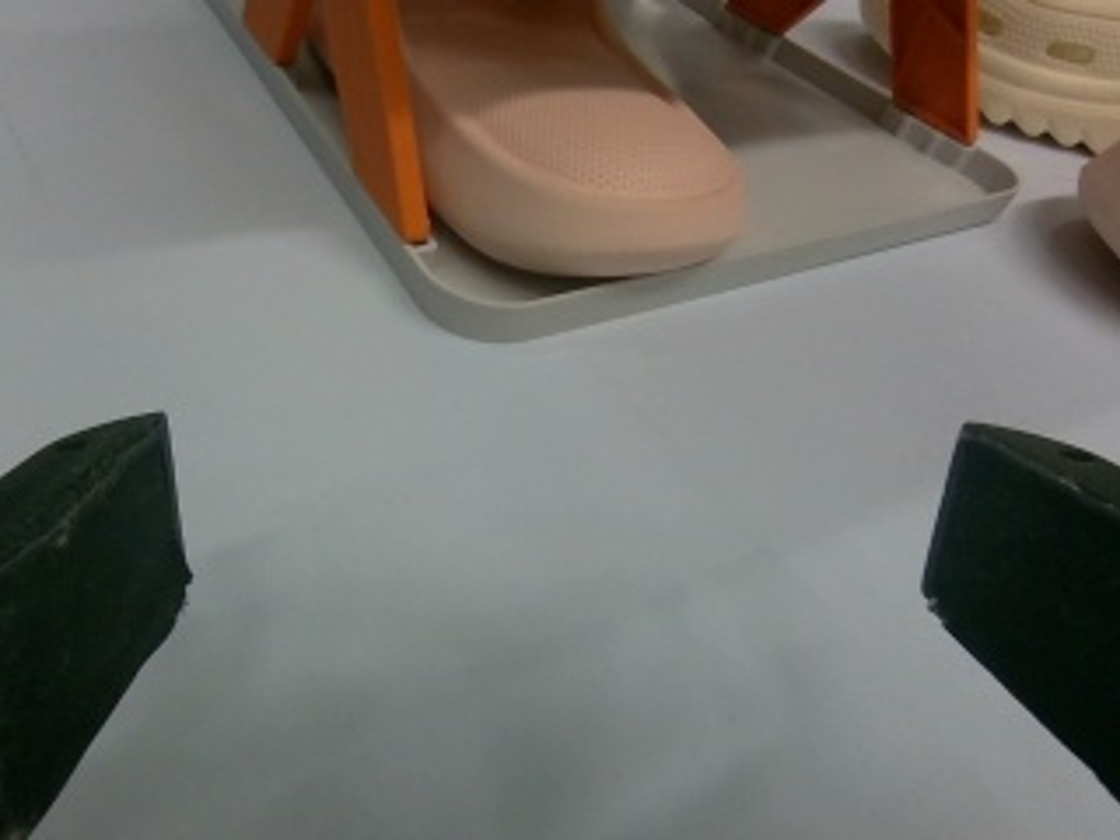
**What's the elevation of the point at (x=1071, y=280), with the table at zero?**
0.0 cm

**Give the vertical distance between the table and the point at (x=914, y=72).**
2.5 cm

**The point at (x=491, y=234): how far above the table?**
1.9 cm

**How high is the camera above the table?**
12.7 cm

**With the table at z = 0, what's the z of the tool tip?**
4.0 cm

